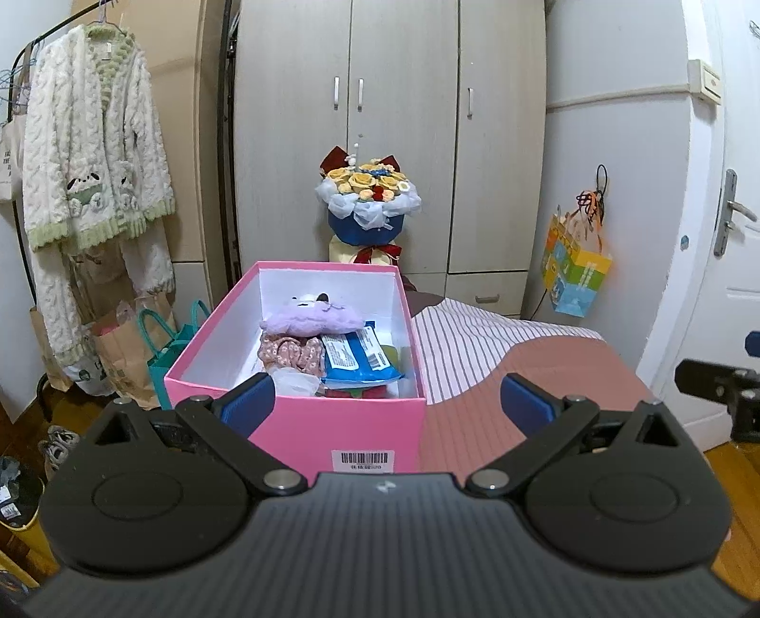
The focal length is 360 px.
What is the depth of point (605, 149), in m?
0.813
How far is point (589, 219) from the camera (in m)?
0.869
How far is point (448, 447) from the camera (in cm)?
33.2
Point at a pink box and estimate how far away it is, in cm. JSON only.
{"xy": [302, 432], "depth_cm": 24.6}
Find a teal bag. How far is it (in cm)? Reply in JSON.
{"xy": [165, 357], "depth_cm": 93.0}
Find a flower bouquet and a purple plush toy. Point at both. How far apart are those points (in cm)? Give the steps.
Flower bouquet: at (373, 191), depth ~ 83.3 cm
Purple plush toy: at (304, 318), depth ~ 37.5 cm
Offset in the image plane ~ 27.9 cm
Depth offset = 83.3 - 37.5 = 45.8 cm
Distance = sqrt(offset in the image plane**2 + depth offset**2) = sqrt(27.9**2 + 45.8**2) = 53.6 cm
